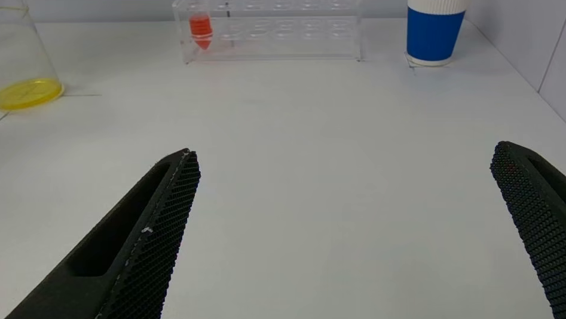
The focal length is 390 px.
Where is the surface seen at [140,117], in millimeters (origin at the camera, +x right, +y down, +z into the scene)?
(-150, -45, 430)

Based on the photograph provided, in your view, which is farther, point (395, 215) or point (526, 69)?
point (526, 69)

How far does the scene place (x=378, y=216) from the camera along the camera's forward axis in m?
0.29

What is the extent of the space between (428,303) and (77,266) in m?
0.20

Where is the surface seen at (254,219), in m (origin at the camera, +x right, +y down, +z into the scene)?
(-0.021, 0.045, 0.297)

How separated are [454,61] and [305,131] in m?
0.26

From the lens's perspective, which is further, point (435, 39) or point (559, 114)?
point (435, 39)

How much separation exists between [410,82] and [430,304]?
0.994ft

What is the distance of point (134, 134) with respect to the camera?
402 mm

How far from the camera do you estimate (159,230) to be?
0.325ft

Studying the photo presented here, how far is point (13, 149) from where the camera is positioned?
15.46 inches

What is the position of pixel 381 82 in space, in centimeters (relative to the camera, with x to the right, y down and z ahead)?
(11.9, -9.3, 46.5)

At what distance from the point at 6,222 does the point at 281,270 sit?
21.8cm

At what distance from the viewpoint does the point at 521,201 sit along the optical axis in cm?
10.1

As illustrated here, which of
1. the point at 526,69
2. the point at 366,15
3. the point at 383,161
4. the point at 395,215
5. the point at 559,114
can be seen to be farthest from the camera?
the point at 366,15

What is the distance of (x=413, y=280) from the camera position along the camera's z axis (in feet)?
0.79

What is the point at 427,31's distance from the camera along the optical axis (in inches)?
18.20

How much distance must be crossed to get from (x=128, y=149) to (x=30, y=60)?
0.17 meters

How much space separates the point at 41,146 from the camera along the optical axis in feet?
1.30

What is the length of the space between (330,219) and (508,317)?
132 millimetres

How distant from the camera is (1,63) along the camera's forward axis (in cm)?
43.1

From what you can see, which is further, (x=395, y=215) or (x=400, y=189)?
(x=400, y=189)

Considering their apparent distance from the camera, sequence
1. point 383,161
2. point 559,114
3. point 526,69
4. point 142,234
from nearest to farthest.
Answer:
point 142,234
point 383,161
point 559,114
point 526,69
